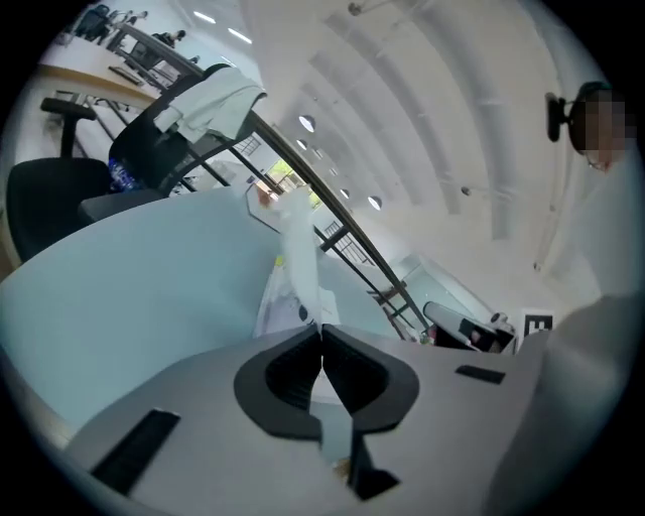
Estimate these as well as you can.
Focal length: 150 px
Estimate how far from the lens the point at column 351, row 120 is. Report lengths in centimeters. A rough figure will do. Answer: ~368cm
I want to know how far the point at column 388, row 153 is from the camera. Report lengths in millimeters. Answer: ~3865mm
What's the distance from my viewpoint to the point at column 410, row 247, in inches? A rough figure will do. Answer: ~171in
